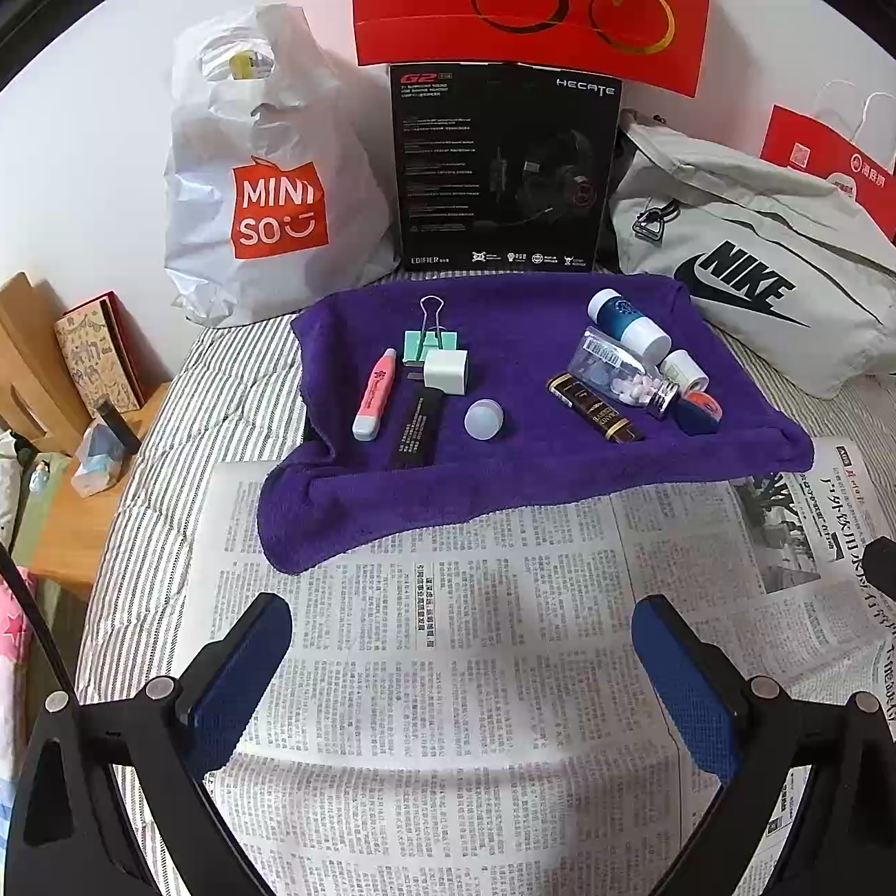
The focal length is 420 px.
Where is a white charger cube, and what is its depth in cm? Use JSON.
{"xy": [446, 372], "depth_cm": 28.7}
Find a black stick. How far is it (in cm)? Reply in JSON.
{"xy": [419, 431], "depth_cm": 27.2}
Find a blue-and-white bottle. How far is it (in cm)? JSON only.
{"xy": [628, 322], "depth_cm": 31.2}
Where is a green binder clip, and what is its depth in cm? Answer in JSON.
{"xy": [431, 338], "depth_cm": 31.8}
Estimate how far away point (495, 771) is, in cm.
16.7
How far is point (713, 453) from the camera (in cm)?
24.4
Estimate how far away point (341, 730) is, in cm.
18.0
